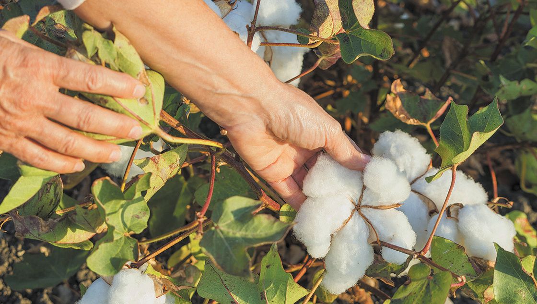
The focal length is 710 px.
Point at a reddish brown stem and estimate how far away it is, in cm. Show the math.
Position in the image: (441, 211)
Edges: (424, 254), (456, 164)
Span in the image = sqrt((456 - 424)**2 + (254 - 164)**2) = 96 px
True span ~ 7.4 cm
Distance from the camera = focal length * true span / span in the image = 710 * 7.4 / 96 = 54.7 cm
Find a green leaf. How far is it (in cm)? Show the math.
Position in the image: (239, 234)
Edges: (211, 258), (268, 214)
Span in the image = sqrt((268 - 211)**2 + (258 - 214)**2) = 72 px
True span ~ 4.9 cm
Distance from the camera = focal length * true span / span in the image = 710 * 4.9 / 72 = 48.3 cm
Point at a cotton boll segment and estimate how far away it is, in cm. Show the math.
Position in the image: (348, 256)
Edges: (334, 293), (362, 219)
Span in the image = sqrt((362 - 334)**2 + (293 - 219)**2) = 79 px
True span ~ 6.4 cm
Distance from the camera = focal length * true span / span in the image = 710 * 6.4 / 79 = 57.5 cm
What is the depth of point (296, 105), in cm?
56.5
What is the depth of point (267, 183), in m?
0.630
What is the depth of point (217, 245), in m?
0.483
